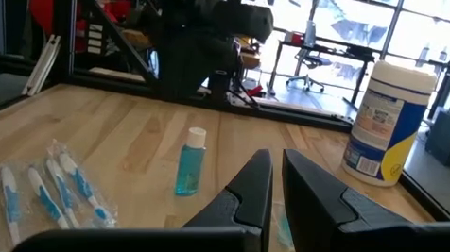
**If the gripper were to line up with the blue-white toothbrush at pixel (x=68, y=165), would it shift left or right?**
left

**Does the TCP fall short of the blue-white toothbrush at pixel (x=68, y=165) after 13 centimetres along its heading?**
yes

